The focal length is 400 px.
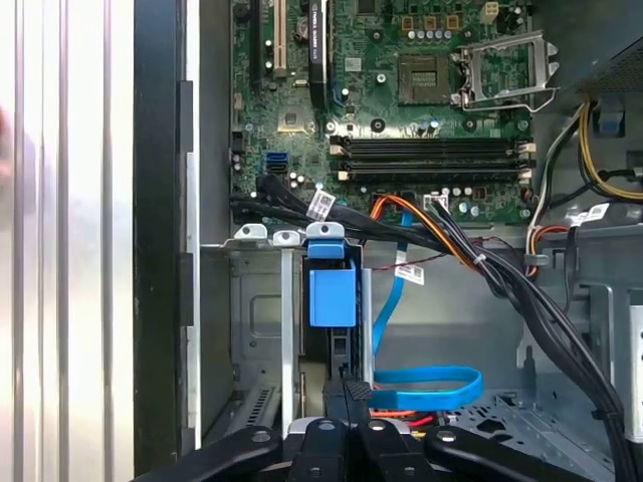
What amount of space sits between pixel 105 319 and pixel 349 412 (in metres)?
0.285

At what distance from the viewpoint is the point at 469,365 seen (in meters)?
0.338

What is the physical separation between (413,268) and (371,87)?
0.155 metres

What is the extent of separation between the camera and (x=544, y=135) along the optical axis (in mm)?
331

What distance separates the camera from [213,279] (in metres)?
0.282

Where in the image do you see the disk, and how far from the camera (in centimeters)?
(338, 346), 18.7 centimeters

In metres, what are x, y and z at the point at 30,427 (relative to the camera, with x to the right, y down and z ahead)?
(-0.252, 0.157, 0.342)

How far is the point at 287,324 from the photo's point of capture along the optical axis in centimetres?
18.6

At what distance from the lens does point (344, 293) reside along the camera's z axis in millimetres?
183

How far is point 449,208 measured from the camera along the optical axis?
0.320 meters

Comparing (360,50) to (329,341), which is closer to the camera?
(329,341)

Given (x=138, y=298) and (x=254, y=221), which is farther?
(x=254, y=221)

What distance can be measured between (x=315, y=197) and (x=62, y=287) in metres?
0.251

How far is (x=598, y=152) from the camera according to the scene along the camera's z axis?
0.332m

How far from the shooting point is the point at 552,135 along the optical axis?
12.99 inches

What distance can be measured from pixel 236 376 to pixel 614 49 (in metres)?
0.351

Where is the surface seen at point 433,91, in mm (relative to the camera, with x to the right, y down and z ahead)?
(93, -127, 324)

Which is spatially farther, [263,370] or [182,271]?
[263,370]
